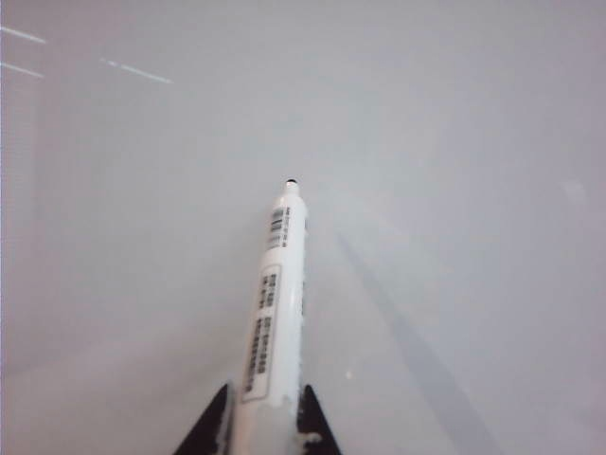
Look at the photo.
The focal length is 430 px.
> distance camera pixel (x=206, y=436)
The depth is 79 mm.
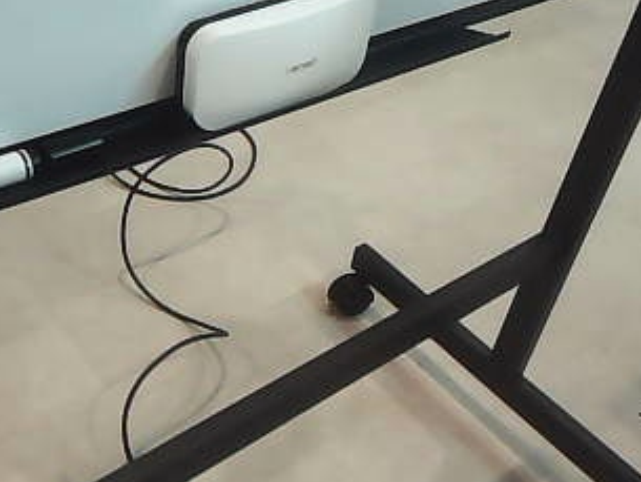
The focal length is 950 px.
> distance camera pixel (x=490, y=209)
The depth is 1616 mm.
